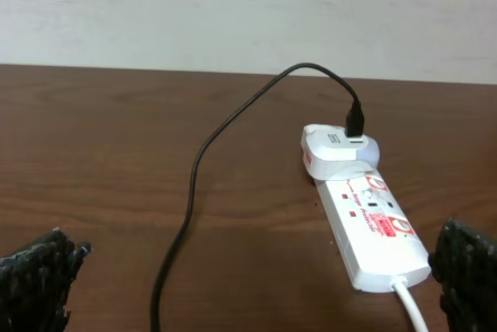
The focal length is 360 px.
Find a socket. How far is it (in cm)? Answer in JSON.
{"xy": [372, 233], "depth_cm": 29.8}
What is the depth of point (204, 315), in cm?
25.7
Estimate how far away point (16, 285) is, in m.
0.071
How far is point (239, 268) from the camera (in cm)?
29.3
